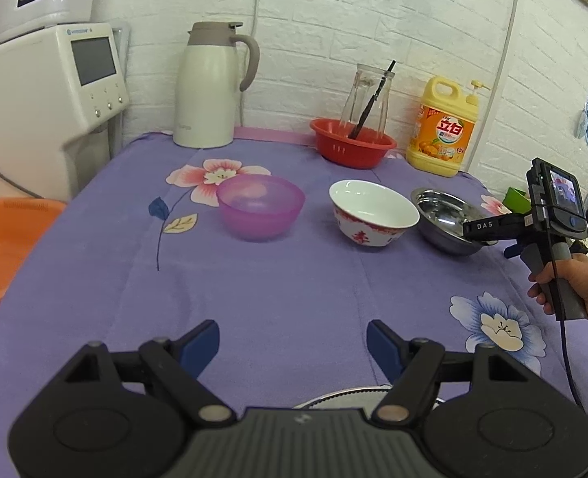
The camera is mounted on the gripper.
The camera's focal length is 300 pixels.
Prompt: How far is the purple floral tablecloth seen at (296, 290) from where the picture was taken in m? Tell me briefly.
Response: Somewhere near 0.280 m.

Prompt: Give me the range from the camera to the point at (414, 103). (in m) Tell me briefly.
Response: I'd estimate 0.665 m.

Prompt: How far is the point at (349, 396) from me, looking through this camera in m? Tell me briefly.
Response: Estimated at 0.159 m.

Prompt: How much distance lies between the point at (349, 396) and the point at (232, 358), point to point in m? Tell me briefly.
Response: Roughly 0.093 m.

Prompt: 0.09 m — is the point at (232, 358) closer than that to the camera? Yes or no?
Response: no

Prompt: What's the 3D distance the point at (376, 19) to the purple floral tablecloth seen at (296, 290) in m? Tell me briefly.
Response: roughly 0.634 m

Prompt: What depth does the camera see the point at (128, 281) at in m? Tell me briefly.
Response: Around 0.249 m.

Prompt: Which is closer to where the photo was taken from, the point at (428, 125) or the point at (255, 178)? Tell me briefly.
Response: Should be the point at (255, 178).

